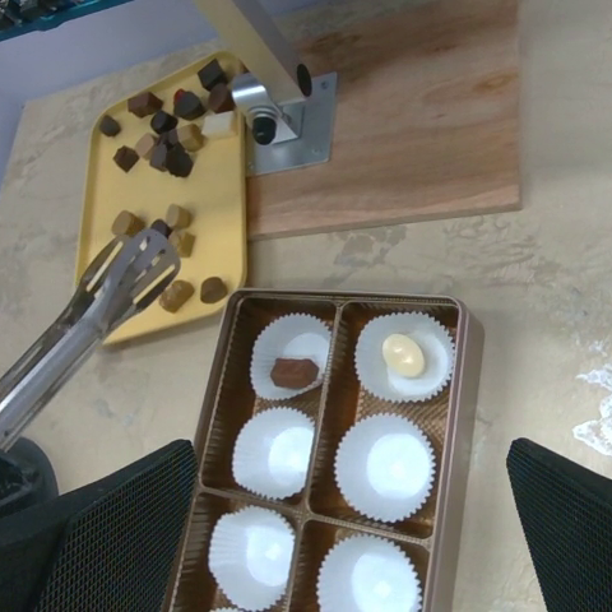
Q: Would the wooden board at (423, 165) remain out ahead of the end effector after it moves 700 mm forward? Answer yes or no.
A: no
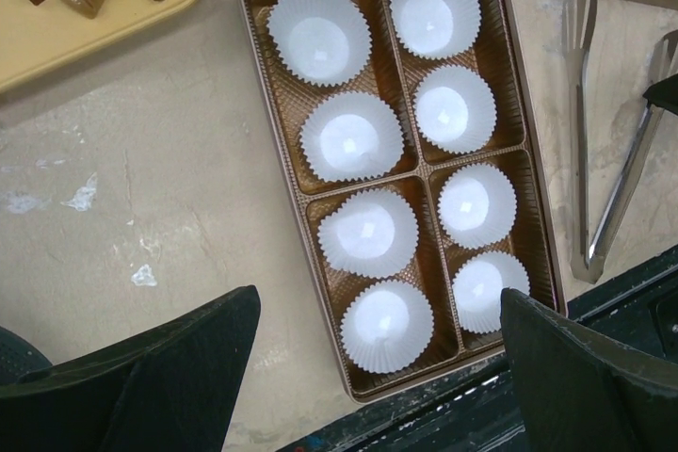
Q: Would the yellow tray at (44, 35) remain out ahead of the end effector after it moves 100 mm forward? Answer yes or no.
A: yes
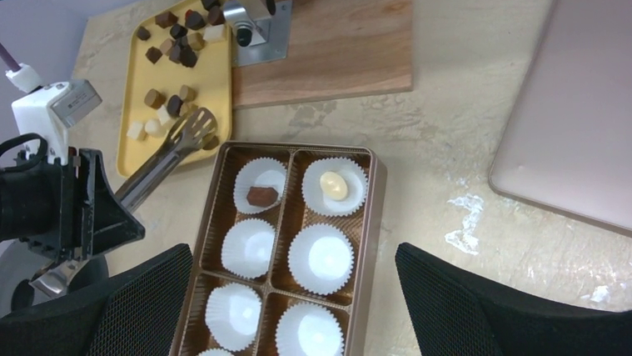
Q: Would the chocolate at (262, 197) remain out ahead of the end effector after it moves 100 mm forward? Answer yes or no.
A: yes
